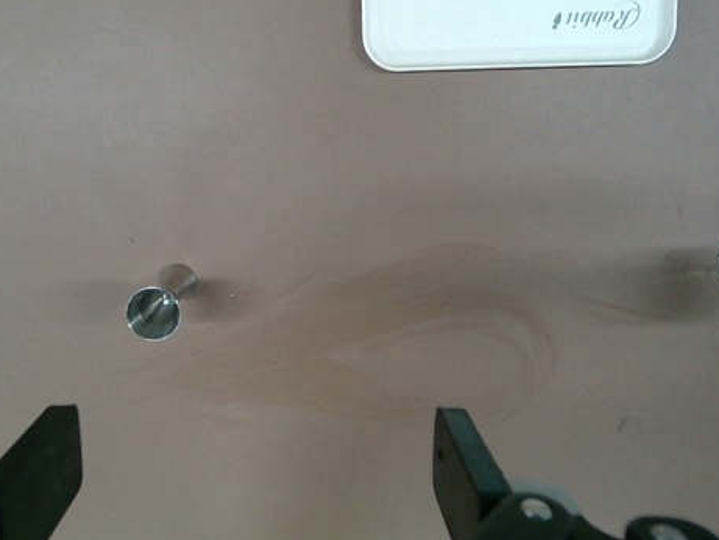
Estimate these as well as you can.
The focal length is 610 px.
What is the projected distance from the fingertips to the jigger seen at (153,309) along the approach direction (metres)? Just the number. 0.363
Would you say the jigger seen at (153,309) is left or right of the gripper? left
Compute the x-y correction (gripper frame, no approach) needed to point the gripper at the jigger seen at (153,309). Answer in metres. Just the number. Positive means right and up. [-0.114, -0.052]
